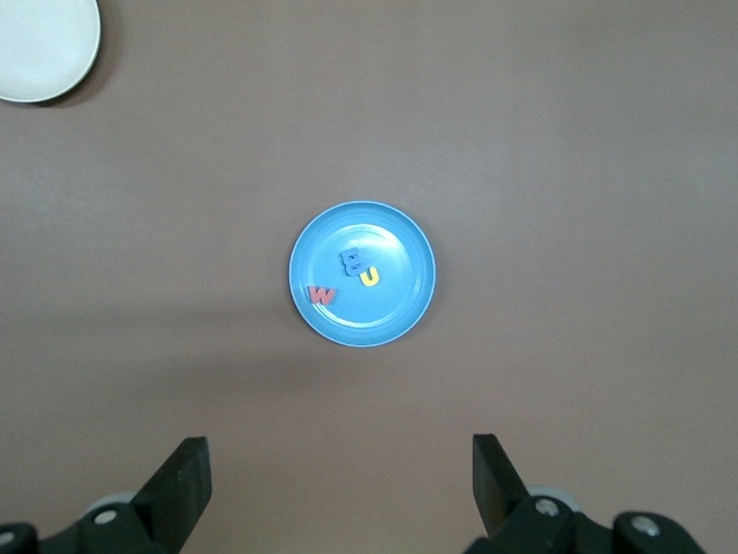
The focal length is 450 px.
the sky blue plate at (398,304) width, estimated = 199 mm
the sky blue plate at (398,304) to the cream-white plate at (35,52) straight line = 579 mm
